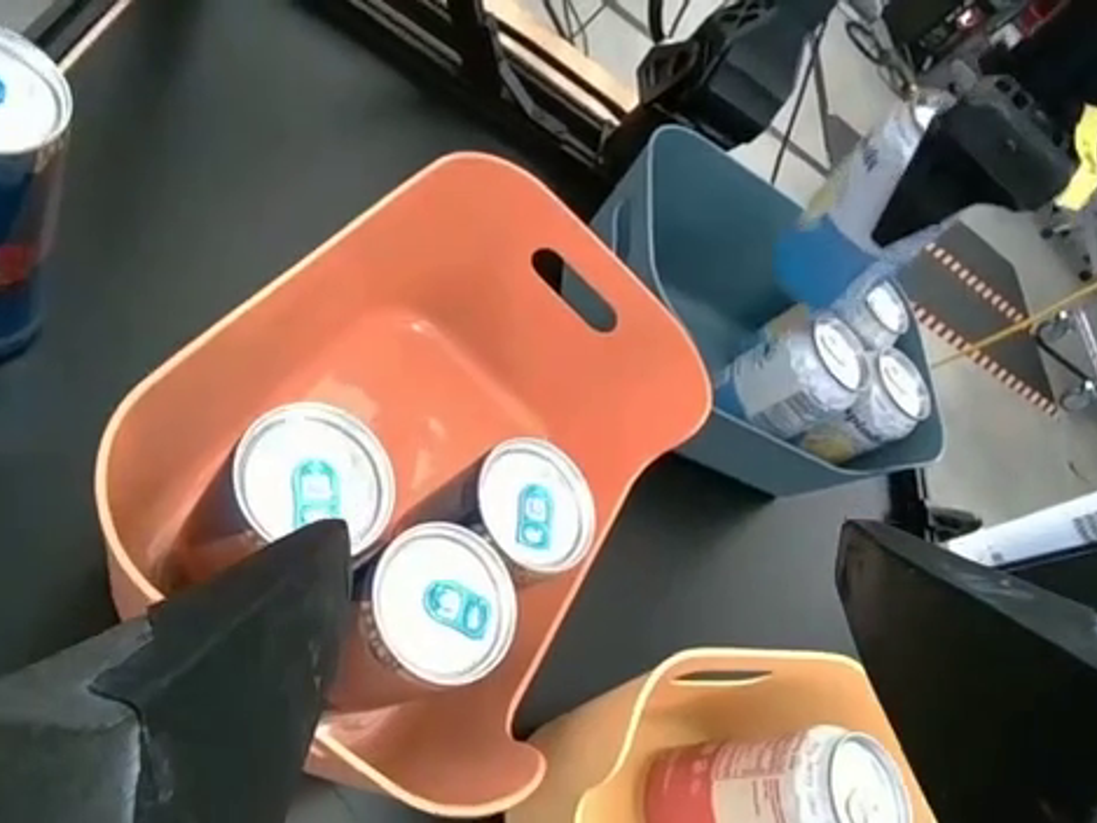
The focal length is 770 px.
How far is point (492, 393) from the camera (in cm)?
46.5
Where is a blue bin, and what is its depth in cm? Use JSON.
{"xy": [693, 220], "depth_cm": 56.7}
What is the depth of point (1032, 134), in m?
0.316
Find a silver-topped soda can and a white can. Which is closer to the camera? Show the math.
Silver-topped soda can: pixel (429, 641), depth ≈ 23.4 cm
White can: pixel (803, 786), depth ≈ 32.9 cm
Depths: 23.4 < 32.9
Answer: silver-topped soda can
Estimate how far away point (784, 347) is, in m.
0.483
